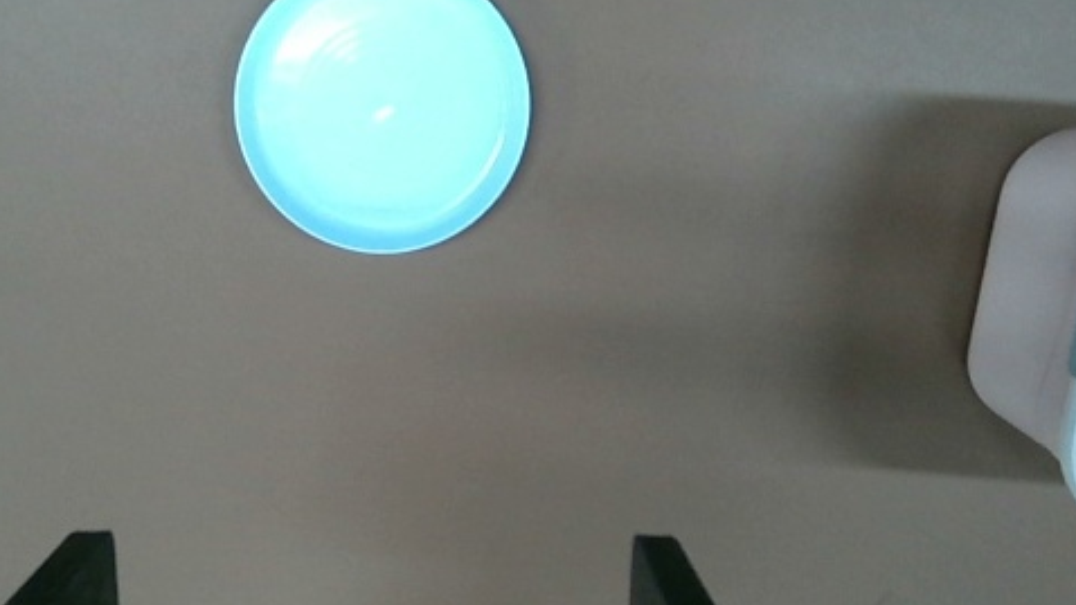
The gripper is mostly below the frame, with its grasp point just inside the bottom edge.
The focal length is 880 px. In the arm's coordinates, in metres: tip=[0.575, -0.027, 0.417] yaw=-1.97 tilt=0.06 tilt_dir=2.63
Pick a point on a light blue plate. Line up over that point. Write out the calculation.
Light blue plate: pixel (383, 104)
Where the gripper would land: (417, 255)
Gap right in the picture ≈ -0.019 m
Gap up in the picture ≈ 0.099 m
Picture right, in the arm's axes = (cos(yaw), sin(yaw)) = (cos(-1.97), sin(-1.97)) = (-0.389, -0.921)
Picture up, in the arm's axes = (-sin(yaw), cos(yaw)) = (0.921, -0.389)
Move = gap right × picture right + gap up × picture up = -0.019 × (-0.389, -0.921) + 0.099 × (0.921, -0.389) = (0.099, -0.021) m
New position = tip + move = (0.575, -0.027) + (0.099, -0.021) = (0.674, -0.048) m
Distance to move = √(0.099² + (-0.021)²) = 0.101 m
Already lined up (within 0.02 m)? 0.101 ≥ 0.02, so no
